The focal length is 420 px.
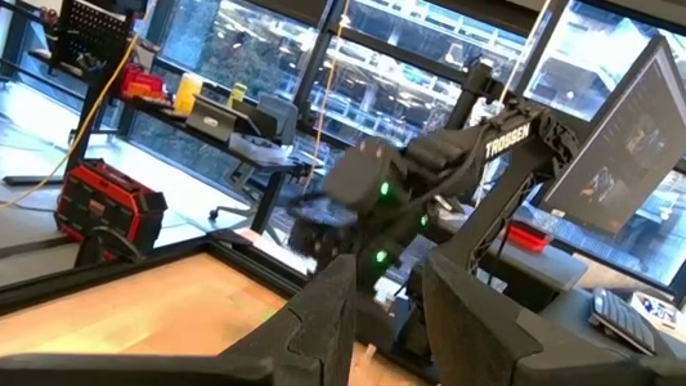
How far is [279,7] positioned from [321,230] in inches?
132.75

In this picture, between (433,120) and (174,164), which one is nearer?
(433,120)

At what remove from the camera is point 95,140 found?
350.6 centimetres

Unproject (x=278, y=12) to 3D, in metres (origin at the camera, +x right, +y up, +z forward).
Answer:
(-0.522, 1.471, 3.398)

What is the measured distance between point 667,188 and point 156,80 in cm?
341.8

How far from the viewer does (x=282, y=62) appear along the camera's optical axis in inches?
136.76

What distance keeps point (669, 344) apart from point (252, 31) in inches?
134.34

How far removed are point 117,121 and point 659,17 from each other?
4.23m

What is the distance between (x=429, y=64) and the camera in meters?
3.24

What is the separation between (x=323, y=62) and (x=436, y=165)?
10.359ft

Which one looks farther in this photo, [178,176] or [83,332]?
[178,176]

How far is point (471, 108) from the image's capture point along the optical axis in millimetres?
1087

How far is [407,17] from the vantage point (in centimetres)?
323.3

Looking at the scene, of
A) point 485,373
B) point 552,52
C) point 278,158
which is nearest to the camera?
point 485,373

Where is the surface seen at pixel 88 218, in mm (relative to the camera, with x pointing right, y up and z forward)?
(-1245, -123, 2038)

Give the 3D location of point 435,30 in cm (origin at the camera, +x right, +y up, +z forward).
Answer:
(71.3, 125.0, 319.1)

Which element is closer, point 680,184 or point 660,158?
point 660,158

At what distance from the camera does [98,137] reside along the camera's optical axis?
363.9 cm

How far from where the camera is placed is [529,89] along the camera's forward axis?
9.921ft

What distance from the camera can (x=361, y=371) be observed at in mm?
536

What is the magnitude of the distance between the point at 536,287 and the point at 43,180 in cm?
277.3

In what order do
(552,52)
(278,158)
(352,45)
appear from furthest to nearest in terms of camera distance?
1. (352,45)
2. (552,52)
3. (278,158)

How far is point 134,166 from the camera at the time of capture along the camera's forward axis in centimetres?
333.2
